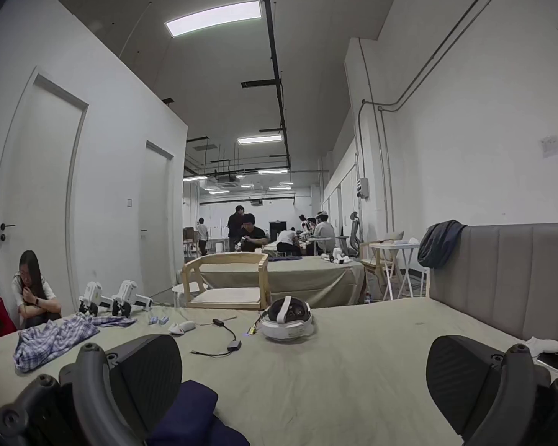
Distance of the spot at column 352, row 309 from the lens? It's about 957 millimetres away.
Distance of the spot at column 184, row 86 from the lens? It's about 5137 millimetres away.
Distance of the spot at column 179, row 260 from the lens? It's about 3736 millimetres away.
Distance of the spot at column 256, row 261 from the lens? It's about 1706 millimetres away.
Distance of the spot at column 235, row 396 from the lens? It's about 399 millimetres away.
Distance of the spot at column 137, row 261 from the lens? It's about 2560 millimetres away.
